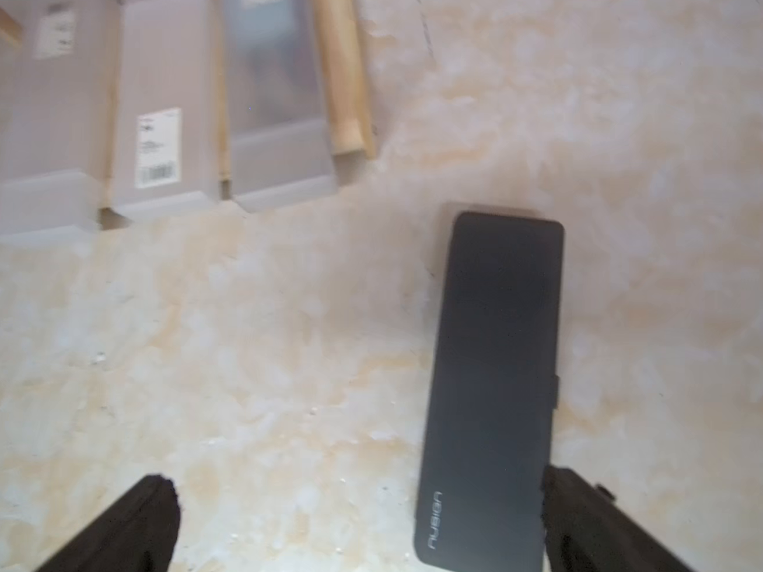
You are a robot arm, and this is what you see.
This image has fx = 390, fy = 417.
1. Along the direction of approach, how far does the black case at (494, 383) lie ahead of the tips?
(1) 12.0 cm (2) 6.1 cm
1
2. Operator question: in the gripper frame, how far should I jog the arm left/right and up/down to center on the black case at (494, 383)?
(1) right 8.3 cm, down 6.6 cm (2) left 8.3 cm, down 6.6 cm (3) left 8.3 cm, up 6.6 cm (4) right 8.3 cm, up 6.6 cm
1
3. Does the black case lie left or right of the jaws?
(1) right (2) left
1
